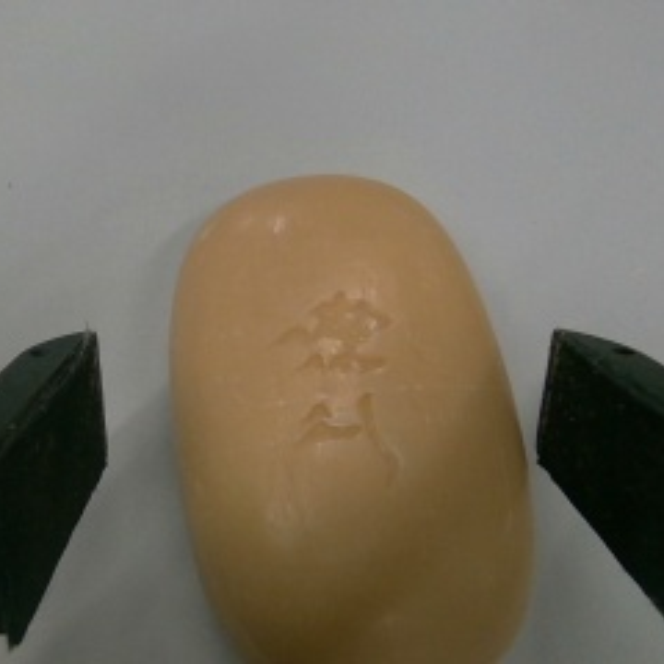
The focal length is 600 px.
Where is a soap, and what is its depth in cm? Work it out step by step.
Pixel: (349, 427)
Opposite edges: (175, 437), (514, 411)
Apparent size = √((514 - 175)² + (437 - 411)²) = 340 px
Actual size ≈ 5.6 cm
Depth = focal length · actual size / apparent size = 600 · 5.6 / 340 = 9.9 cm
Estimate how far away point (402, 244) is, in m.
0.105
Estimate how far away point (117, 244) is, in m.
0.133
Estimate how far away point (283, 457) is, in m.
0.092
